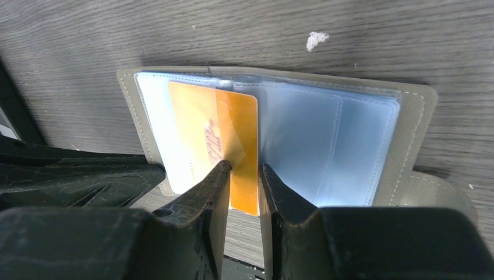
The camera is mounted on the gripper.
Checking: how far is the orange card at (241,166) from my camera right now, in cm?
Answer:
14.8 centimetres
